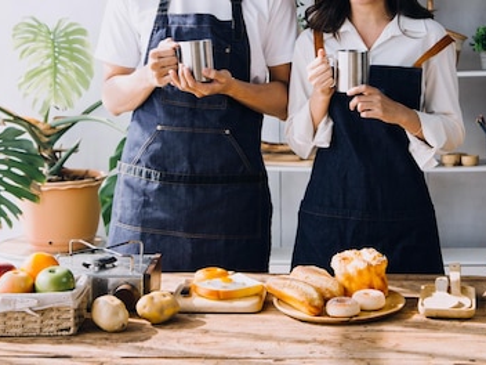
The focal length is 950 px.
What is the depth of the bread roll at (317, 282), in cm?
204.9
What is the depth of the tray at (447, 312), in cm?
195.8
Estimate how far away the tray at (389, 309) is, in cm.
195.4
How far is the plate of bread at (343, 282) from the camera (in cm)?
202.5
